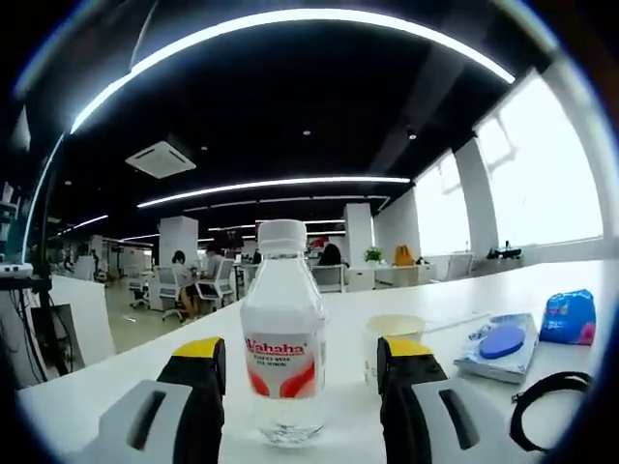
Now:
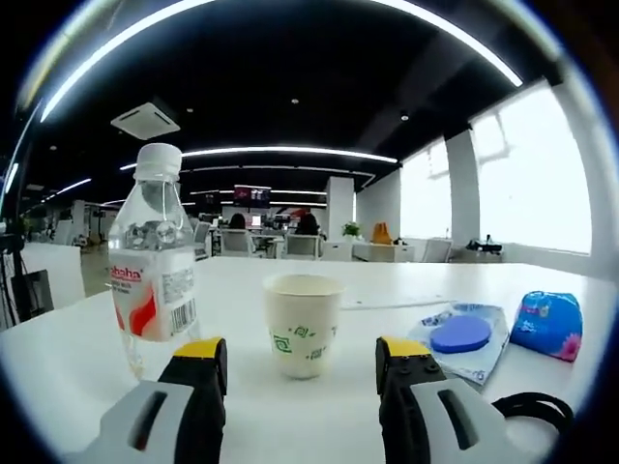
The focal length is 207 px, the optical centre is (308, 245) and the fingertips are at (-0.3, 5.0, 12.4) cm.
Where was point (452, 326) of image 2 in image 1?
[493, 336]
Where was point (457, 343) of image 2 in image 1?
[500, 349]
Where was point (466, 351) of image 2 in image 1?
[507, 354]
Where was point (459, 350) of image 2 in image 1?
[502, 354]
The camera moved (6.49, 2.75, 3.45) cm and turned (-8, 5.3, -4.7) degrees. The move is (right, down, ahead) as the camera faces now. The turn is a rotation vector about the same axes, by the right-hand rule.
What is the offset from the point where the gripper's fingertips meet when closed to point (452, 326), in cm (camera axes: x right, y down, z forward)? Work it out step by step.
Same point in image 1: (493, 336)
Lens distortion: too large to triangulate
Depth: about 19.6 cm
Right of the camera: about 17.9 cm
Down from the camera: about 10.1 cm
Offset = (right, down, depth) - fingertips = (17.9, 10.1, 19.6) - (-0.3, 5.0, 12.4) = (18.2, 5.1, 7.2) cm
Between the fingers? no
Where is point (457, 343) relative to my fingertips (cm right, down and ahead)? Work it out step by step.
Same point in image 1: (500, 349)
Lens distortion: too large to triangulate
Depth: about 15.2 cm
Right of the camera: about 15.4 cm
Down from the camera: about 10.1 cm
Offset = (right, down, depth) - fingertips = (15.4, 10.1, 15.2) - (-0.3, 5.0, 12.4) = (15.7, 5.1, 2.8) cm
Between the fingers? no
